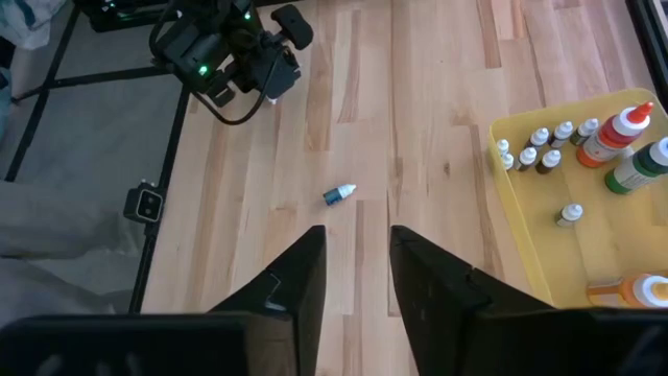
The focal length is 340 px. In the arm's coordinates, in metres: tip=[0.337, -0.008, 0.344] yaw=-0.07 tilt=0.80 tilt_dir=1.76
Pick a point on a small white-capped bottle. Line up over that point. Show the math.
Small white-capped bottle: pixel (569, 214)
Spot straight below the gripper: (411, 309)
Error right in the image ≈ 0.191 m
Error up in the image ≈ 0.099 m
Image right, in the arm's axes = (cos(yaw), sin(yaw)) = (cos(-0.07), sin(-0.07)) = (0.998, -0.070)
Image up, in the arm's axes = (-sin(yaw), cos(yaw)) = (0.070, 0.998)
Move = error right × image right + error up × image up = 0.191 × (0.998, -0.070) + 0.099 × (0.070, 0.998) = (0.198, 0.085) m
Goal = tip + move = (0.337, -0.008) + (0.198, 0.085) = (0.535, 0.077) m
Length of the move = √(0.198² + 0.085²) = 0.215 m
Lined up to begin with (within 0.02 m)? 0.215 ≥ 0.02, so no
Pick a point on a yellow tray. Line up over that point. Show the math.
Yellow tray: pixel (613, 247)
Spot straight below the gripper: (411, 309)
Error right in the image ≈ 0.241 m
Error up in the image ≈ 0.066 m
Image right, in the arm's axes = (cos(yaw), sin(yaw)) = (cos(-0.07), sin(-0.07)) = (0.998, -0.070)
Image up, in the arm's axes = (-sin(yaw), cos(yaw)) = (0.070, 0.998)
Move = error right × image right + error up × image up = 0.241 × (0.998, -0.070) + 0.066 × (0.070, 0.998) = (0.245, 0.049) m
Goal = tip + move = (0.337, -0.008) + (0.245, 0.049) = (0.582, 0.041) m
Length of the move = √(0.245² + 0.049²) = 0.250 m
Lined up to begin with (within 0.02 m)? 0.250 ≥ 0.02, so no
